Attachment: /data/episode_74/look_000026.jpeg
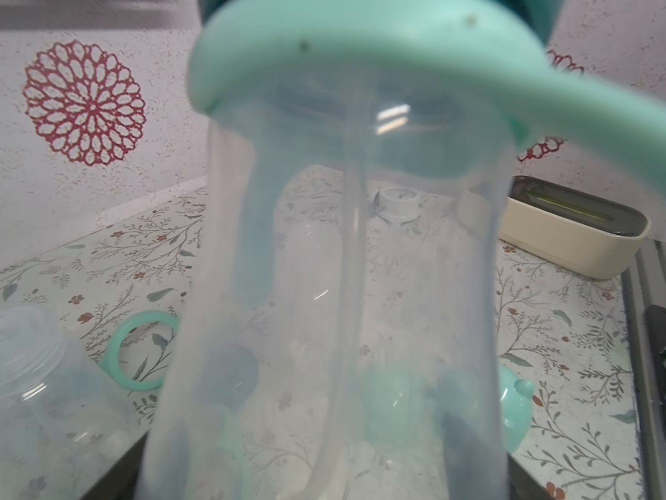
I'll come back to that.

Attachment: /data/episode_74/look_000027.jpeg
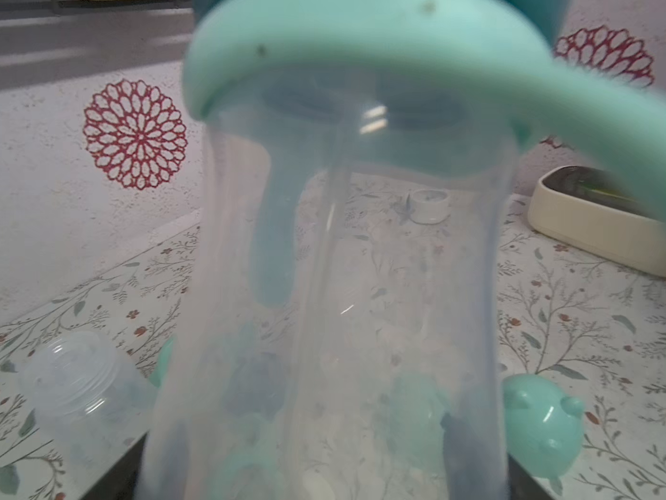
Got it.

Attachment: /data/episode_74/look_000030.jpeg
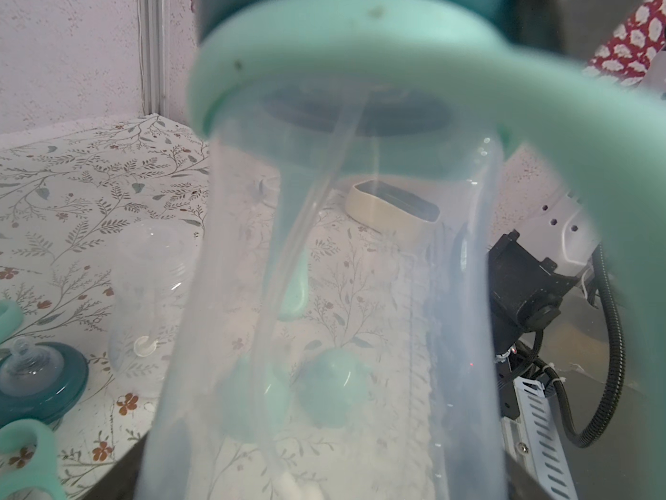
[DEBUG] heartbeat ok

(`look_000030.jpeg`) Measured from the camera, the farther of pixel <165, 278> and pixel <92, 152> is pixel <92, 152>.
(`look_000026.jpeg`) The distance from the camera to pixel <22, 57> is 41 cm.
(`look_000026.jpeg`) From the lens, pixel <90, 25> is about 46 cm away.
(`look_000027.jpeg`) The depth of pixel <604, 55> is 49 cm.
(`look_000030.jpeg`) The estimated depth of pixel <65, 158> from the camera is 49 cm.
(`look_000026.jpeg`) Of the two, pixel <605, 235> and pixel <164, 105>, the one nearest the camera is pixel <605, 235>.
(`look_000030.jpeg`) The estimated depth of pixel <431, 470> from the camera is 8 cm.
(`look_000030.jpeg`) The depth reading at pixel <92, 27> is 57 cm.
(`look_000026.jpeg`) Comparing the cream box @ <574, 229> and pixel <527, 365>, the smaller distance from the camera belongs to pixel <527, 365>.
